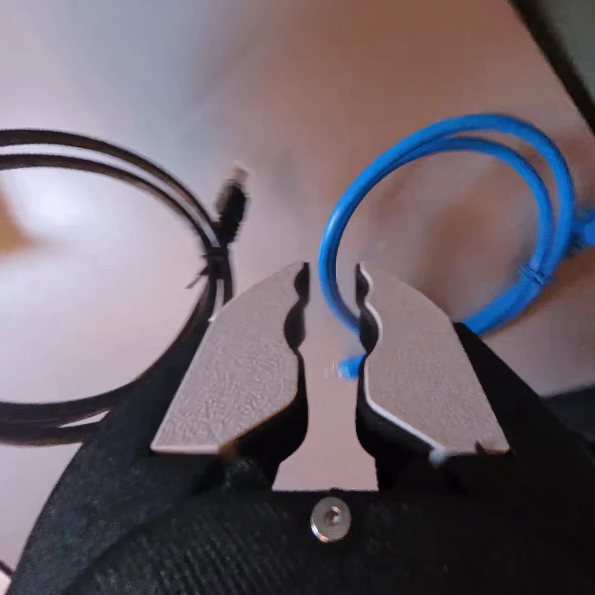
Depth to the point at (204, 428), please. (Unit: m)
0.070 m
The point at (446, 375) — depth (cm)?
7.6 cm
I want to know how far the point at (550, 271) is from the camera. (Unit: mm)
175 mm
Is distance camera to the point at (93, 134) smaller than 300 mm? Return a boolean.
true
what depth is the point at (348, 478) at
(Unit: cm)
24.4 cm
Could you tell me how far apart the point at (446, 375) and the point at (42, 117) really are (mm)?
260 mm
